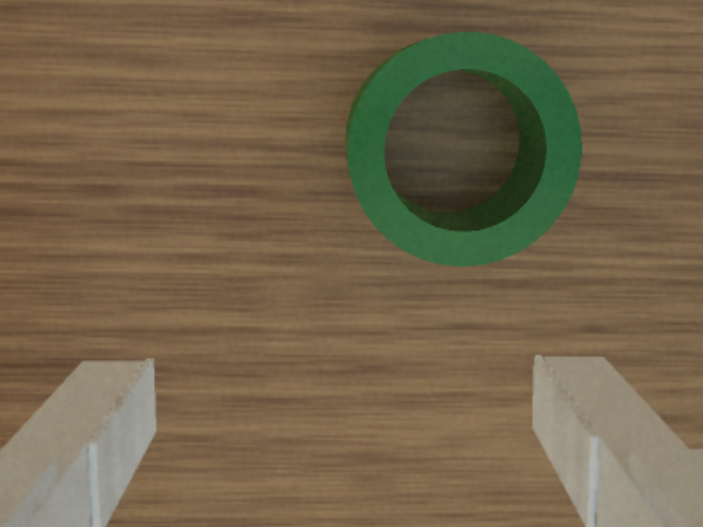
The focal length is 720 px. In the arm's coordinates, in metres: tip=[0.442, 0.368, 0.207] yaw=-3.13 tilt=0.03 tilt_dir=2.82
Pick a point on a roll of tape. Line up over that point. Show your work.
Roll of tape: at (528, 180)
Where the gripper would land: (334, 206)
Offset right in the image ≈ 0.095 m
Offset up in the image ≈ 0.018 m
Image right, in the arm's axes = (cos(yaw), sin(yaw)) = (cos(-3.13), sin(-3.13)) = (-1.000, -0.012)
Image up, in the arm's axes = (-sin(yaw), cos(yaw)) = (0.012, -1.000)
Move = offset right · image right + offset up · image up = 0.095 · (-1.000, -0.012) + 0.018 · (0.012, -1.000) = (-0.095, -0.019) m
Target = tip + move = (0.442, 0.368) + (-0.095, -0.019) = (0.347, 0.349) m
Distance to move = √((-0.095)² + (-0.019)²) = 0.097 m
Lined up before moving (within 0.02 m)? 0.097 ≥ 0.02, so no
